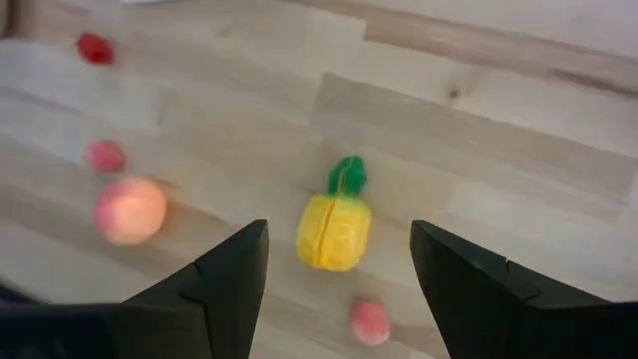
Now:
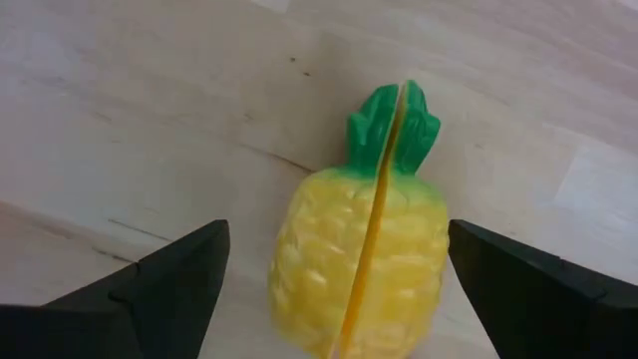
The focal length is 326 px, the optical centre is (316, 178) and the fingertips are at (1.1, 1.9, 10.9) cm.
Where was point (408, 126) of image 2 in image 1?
[349, 175]
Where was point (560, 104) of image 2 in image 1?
[443, 160]
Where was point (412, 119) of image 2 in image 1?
[351, 173]
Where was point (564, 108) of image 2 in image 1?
[446, 162]
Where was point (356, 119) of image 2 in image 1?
[330, 171]
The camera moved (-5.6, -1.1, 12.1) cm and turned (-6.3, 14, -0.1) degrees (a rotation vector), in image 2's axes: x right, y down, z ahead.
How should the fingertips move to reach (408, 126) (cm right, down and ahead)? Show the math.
Same point in image 1: (349, 175)
Lens distortion: small
With the camera's turn undone = (349, 175) rotated by (6.3, -14, 0.1) degrees = (269, 139)
Shift in x = 269 - 408 = -139 px
Pixels from centre = 269 - 316 = -47 px
Depth = (focal length × move right - pixels from centre × move ahead) / shift = (326 × (-5.6) - (-47) × 12.1) / (-139) = (-1825.6 - (-568.7)) / (-139) = -1256.9 / (-139) = 9.0 cm
Right of the camera = (x - centre x) × depth / focal length = (408 - 316) × 9.0 / 326 = 2.5 cm
Down from the camera = (y - centre y) × depth / focal length = (126 - 178) × 9.0 / 326 = -1.4 cm
From the fingertips = (right, down, depth) - fingertips = (2.5, -1.4, 9.0) - (1.1, 1.9, 10.9) = (1.4, -3.3, -1.9) cm
Would closing now pinch that exact spot? no
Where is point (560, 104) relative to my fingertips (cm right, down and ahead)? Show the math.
Same point in image 1: (443, 160)
Lens distortion: small
With the camera's turn undone = (443, 160) rotated by (6.3, -14, 0.1) degrees = (359, 126)
Shift in x = 359 - 560 = -201 px
Pixels from centre = 359 - 316 = 43 px
Depth = (focal length × move right - pixels from centre × move ahead) / shift = (326 × (-5.6) - 43 × 12.1) / (-201) = (-1825.6 - 520.3) / (-201) = -2345.9 / (-201) = 11.7 cm
Right of the camera = (x - centre x) × depth / focal length = (560 - 316) × 11.7 / 326 = 8.8 cm
Down from the camera = (y - centre y) × depth / focal length = (104 - 178) × 11.7 / 326 = -2.7 cm
From the fingertips = (right, down, depth) - fingertips = (8.8, -2.7, 11.7) - (1.1, 1.9, 10.9) = (7.7, -4.6, 0.8) cm
Would closing now pinch that exact spot? no
